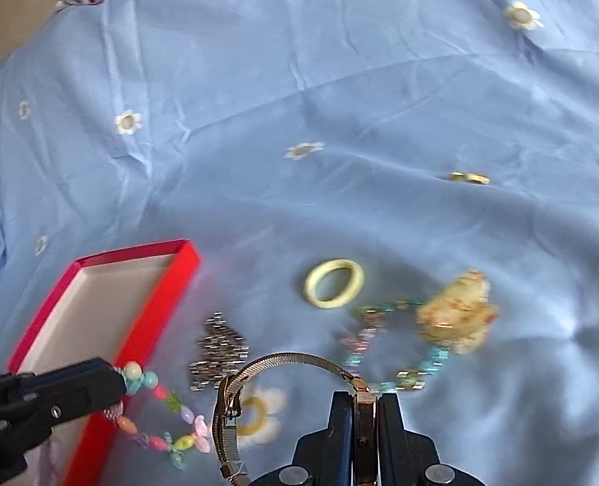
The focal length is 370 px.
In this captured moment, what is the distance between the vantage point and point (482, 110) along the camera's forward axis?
0.35 metres

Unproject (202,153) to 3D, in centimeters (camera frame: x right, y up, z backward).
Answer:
(-14.2, 13.2, -51.9)

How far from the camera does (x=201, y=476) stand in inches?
6.61

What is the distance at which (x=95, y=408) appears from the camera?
5.51 inches

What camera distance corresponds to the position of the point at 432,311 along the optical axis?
0.554 feet

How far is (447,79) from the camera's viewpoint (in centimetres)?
38.6

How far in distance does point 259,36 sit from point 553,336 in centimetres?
52.3

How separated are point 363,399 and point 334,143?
1.130ft

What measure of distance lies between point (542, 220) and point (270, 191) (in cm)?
25.3

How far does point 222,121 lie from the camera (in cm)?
51.8

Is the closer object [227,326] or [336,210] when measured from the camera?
[227,326]

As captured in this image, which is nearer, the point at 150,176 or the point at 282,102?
the point at 282,102

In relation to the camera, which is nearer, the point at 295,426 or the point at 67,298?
the point at 295,426

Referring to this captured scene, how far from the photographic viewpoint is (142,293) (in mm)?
341

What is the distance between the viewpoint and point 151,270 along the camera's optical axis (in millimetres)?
364

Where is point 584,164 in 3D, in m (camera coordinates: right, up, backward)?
(0.244, 0.082, -0.253)

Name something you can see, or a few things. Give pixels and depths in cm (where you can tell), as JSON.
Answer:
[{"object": "gold watch", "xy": [365, 436], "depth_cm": 9.7}, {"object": "bracelet", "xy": [171, 433]}, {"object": "mesh band", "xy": [280, 360]}, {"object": "red box", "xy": [134, 339], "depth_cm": 25.6}]

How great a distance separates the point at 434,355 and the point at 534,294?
0.225ft
